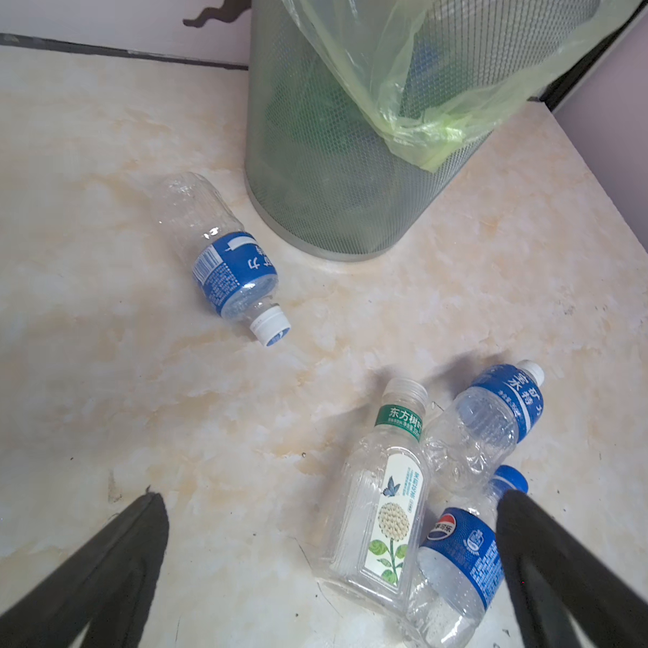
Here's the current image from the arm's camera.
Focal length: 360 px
Input: from the fingertips to the bottle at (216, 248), what's the x, y, z offset in inches? axes are x right, y forward, z up.
Output: (-3.6, 8.1, 3.8)
